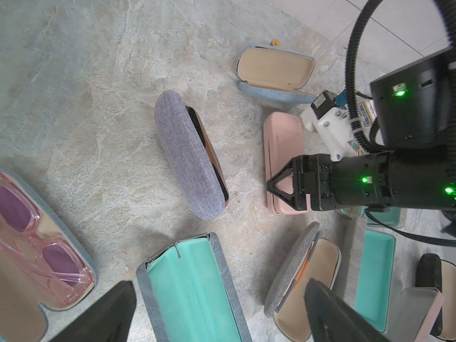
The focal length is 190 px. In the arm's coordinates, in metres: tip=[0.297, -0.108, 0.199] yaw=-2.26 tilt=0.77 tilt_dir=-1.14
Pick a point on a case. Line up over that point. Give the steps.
Case: at (273, 70)
Going straight down, the gripper lands at: (170, 245)
Gap right in the picture ≈ 0.171 m
Gap up in the picture ≈ 0.289 m
Picture right, in the arm's axes = (cos(yaw), sin(yaw)) = (cos(-2.26), sin(-2.26)) = (-0.636, -0.772)
Picture up, in the arm's axes = (-sin(yaw), cos(yaw)) = (0.772, -0.636)
Move = gap right * picture right + gap up * picture up = 0.171 * (-0.636, -0.772) + 0.289 * (0.772, -0.636) = (0.114, -0.316) m
New position = tip + move = (0.297, -0.108) + (0.114, -0.316) = (0.411, -0.424) m
Distance to move = sqrt(0.114^2 + (-0.316)^2) = 0.336 m
Lined up to begin with (within 0.02 m)? 0.336 >= 0.02, so no
